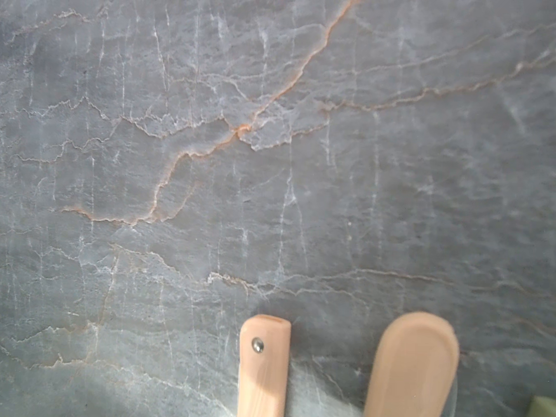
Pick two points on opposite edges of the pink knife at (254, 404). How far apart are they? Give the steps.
Actual span ≈ 2.0 cm
Edges: (237, 403), (284, 408)
Apparent span = √((284 − 237)² + (408 − 403)²) = 47 px
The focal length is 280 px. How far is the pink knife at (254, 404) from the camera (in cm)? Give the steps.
Depth = focal length × actual span ÷ apparent span = 280 × 2.0 ÷ 47 = 11.9 cm
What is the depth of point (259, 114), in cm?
12.7
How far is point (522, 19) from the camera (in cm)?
8.9
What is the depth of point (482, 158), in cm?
9.3
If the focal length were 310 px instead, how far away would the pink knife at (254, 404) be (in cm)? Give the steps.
Depth = focal length × actual span ÷ apparent span = 310 × 2.0 ÷ 47 = 13.2 cm
